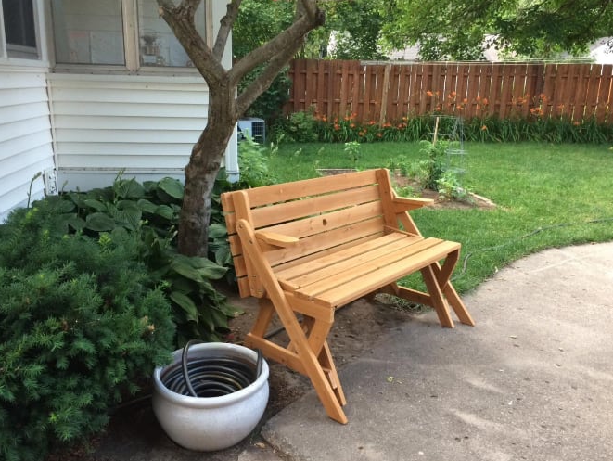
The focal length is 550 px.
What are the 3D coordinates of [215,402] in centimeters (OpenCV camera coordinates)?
(-38, 72, 228)

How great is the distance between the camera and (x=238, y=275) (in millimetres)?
2958

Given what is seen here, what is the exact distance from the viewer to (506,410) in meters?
2.76

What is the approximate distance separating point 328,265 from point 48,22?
3.26 metres

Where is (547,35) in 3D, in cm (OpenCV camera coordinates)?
(631, -510, 1434)

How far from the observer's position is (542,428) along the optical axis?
2.62 meters

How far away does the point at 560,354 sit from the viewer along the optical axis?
3360mm

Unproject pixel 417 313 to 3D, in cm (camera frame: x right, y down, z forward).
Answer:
(79, 59, 388)

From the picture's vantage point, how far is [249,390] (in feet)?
7.77

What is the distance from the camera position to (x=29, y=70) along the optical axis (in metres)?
4.18

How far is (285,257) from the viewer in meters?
3.14

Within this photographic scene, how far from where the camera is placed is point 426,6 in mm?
13766

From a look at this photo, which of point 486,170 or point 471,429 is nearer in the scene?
point 471,429

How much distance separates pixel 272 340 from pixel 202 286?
0.61m

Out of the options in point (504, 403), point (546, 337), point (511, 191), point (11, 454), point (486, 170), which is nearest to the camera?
point (11, 454)

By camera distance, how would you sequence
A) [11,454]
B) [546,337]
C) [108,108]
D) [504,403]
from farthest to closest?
[108,108], [546,337], [504,403], [11,454]

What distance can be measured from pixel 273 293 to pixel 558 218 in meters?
4.50

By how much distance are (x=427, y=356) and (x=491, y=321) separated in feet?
2.50

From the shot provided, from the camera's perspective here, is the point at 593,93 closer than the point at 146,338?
No

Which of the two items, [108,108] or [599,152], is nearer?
[108,108]

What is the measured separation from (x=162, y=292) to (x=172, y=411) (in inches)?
24.3

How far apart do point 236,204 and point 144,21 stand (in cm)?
266

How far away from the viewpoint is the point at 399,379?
3.01m
